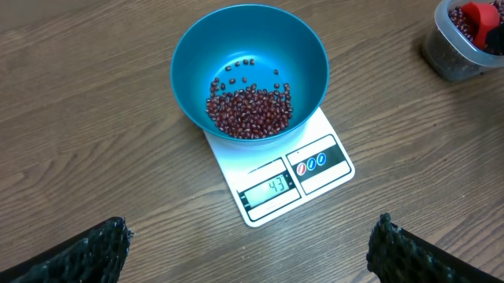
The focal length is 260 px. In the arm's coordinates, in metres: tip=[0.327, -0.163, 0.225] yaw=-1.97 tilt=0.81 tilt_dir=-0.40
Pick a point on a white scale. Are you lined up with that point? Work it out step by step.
White scale: pixel (280, 171)
Spot straight below the gripper: (251, 235)
Offset right in the image ≈ 0.037 m
Offset up in the image ≈ 0.075 m
Image right, in the arm's axes = (cos(yaw), sin(yaw)) = (cos(-1.97), sin(-1.97)) = (-0.389, -0.921)
Image up, in the arm's axes = (-sin(yaw), cos(yaw)) = (0.921, -0.389)
Move = offset right × image right + offset up × image up = 0.037 × (-0.389, -0.921) + 0.075 × (0.921, -0.389) = (0.055, -0.063) m
Target = tip + move = (0.327, -0.163) + (0.055, -0.063) = (0.382, -0.226) m
Length of the move = √(0.055² + (-0.063)²) = 0.084 m
Lined up (within 0.02 m)? 0.084 ≥ 0.02, so no
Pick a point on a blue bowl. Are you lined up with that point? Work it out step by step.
Blue bowl: pixel (249, 31)
Spot straight below the gripper: (251, 235)
Offset right in the image ≈ -0.005 m
Offset up in the image ≈ 0.242 m
Image right, in the arm's axes = (cos(yaw), sin(yaw)) = (cos(-1.97), sin(-1.97)) = (-0.389, -0.921)
Image up, in the arm's axes = (-sin(yaw), cos(yaw)) = (0.921, -0.389)
Move = offset right × image right + offset up × image up = -0.005 × (-0.389, -0.921) + 0.242 × (0.921, -0.389) = (0.225, -0.090) m
Target = tip + move = (0.327, -0.163) + (0.225, -0.090) = (0.552, -0.253) m
Length of the move = √(0.225² + (-0.090)²) = 0.242 m
Lined up (within 0.02 m)? 0.242 ≥ 0.02, so no
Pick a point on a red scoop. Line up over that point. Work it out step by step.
Red scoop: pixel (483, 16)
Spot straight below the gripper: (251, 235)
Offset right in the image ≈ 0.298 m
Offset up in the image ≈ 0.266 m
Image right, in the arm's axes = (cos(yaw), sin(yaw)) = (cos(-1.97), sin(-1.97)) = (-0.389, -0.921)
Image up, in the arm's axes = (-sin(yaw), cos(yaw)) = (0.921, -0.389)
Move = offset right × image right + offset up × image up = 0.298 × (-0.389, -0.921) + 0.266 × (0.921, -0.389) = (0.129, -0.378) m
Target = tip + move = (0.327, -0.163) + (0.129, -0.378) = (0.456, -0.541) m
Length of the move = √(0.129² + (-0.378)²) = 0.399 m
Lined up before moving (within 0.02 m)? 0.399 ≥ 0.02, so no
